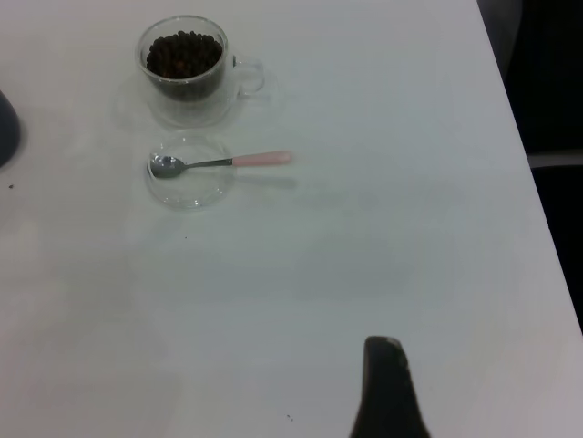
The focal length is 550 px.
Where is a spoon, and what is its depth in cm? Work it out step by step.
Pixel: (162, 166)
Endpoints: (149, 167), (288, 162)
Span in pixels = sqrt((288 - 149)^2 + (167 - 162)^2) = 139 px
Physical span ≈ 13.8 cm
Depth = focal length * physical span / span in pixels = 550 * 13.8 / 139 = 54.6 cm
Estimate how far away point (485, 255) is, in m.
0.506
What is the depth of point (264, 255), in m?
0.507
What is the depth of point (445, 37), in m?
0.636
